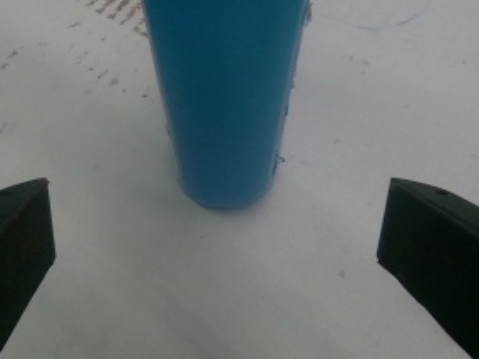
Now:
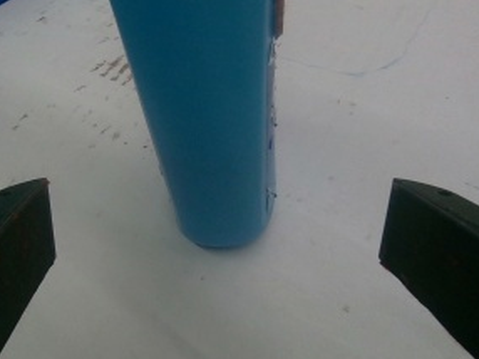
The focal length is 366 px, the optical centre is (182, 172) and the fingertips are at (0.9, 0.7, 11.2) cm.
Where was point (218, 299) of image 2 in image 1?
[217, 262]
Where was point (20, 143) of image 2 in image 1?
[10, 84]
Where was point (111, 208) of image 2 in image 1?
[109, 163]
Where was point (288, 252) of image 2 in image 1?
[289, 218]
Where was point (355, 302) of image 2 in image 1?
[352, 268]
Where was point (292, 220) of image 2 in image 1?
[295, 183]
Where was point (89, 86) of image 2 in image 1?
[84, 23]
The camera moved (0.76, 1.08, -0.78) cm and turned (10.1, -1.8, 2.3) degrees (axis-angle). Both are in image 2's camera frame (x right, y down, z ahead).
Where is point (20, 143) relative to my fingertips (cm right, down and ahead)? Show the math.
In image 1: (10, 84)
Lens distortion: small
Without the rotation = (10, 84) rotated by (-10.1, 1.8, -2.3) degrees = (26, 157)
Shift in y = 157 − 143 = 14 px
Pixels from centre = 157 − 172 = -15 px
Depth = (focal length × move down − pixels from centre × move ahead) ÷ shift = (366 × 1.08 − (-15) × (-0.78)) ÷ 14 = (395.28 − 11.7) ÷ 14 = 383.58 ÷ 14 = 27.4 cm
Right of the camera = (x − centre x) × depth ÷ focal length = (20 − 182) × 27.4 ÷ 366 = -12.1 cm
Down from the camera = (y − centre y) × depth ÷ focal length = (143 − 172) × 27.4 ÷ 366 = -2.2 cm
Offset = (right, down, depth) − fingertips = (-12.1, -2.2, 27.4) − (0.9, 0.7, 11.2) = (-13.0, -2.9, 16.2) cm
If I closed now, would that point be between the fingertips? no
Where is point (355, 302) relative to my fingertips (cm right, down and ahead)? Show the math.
In image 1: (352, 268)
Lens distortion: small
Without the rotation = (352, 268) rotated by (-10.1, 1.8, -2.3) degrees = (383, 335)
Shift in y = 335 − 302 = 33 px
Pixels from centre = 335 − 172 = 163 px
Depth = (focal length × move down − pixels from centre × move ahead) ÷ shift = (366 × 1.08 − 163 × (-0.78)) ÷ 33 = (395.28 − (-127.14)) ÷ 33 = 522.42 ÷ 33 = 15.8 cm
Right of the camera ≈ 7.6 cm
Down from the camera ≈ 5.7 cm
Offset = (right, down, depth) − fingertips = (7.6, 5.7, 15.8) − (0.9, 0.7, 11.2) = (6.7, 5.0, 4.6) cm
If I closed now, would that point be between the fingertips? no
